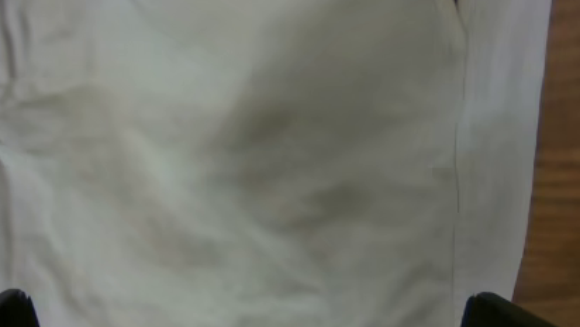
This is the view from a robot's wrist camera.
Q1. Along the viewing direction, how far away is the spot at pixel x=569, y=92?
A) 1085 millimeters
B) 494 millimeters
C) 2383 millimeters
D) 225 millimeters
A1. D

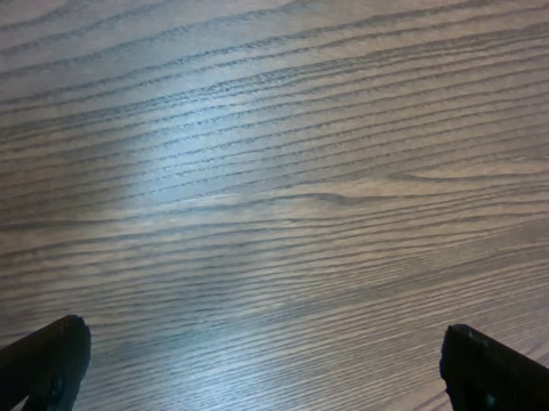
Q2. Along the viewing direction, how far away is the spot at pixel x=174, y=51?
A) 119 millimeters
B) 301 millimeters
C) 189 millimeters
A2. C

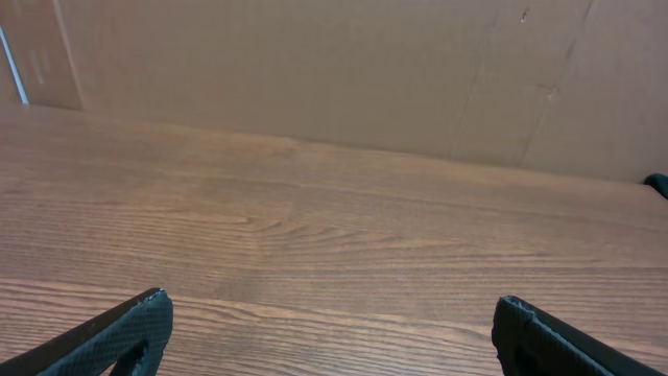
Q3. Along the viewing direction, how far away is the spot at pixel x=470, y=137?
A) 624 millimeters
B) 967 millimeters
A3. A

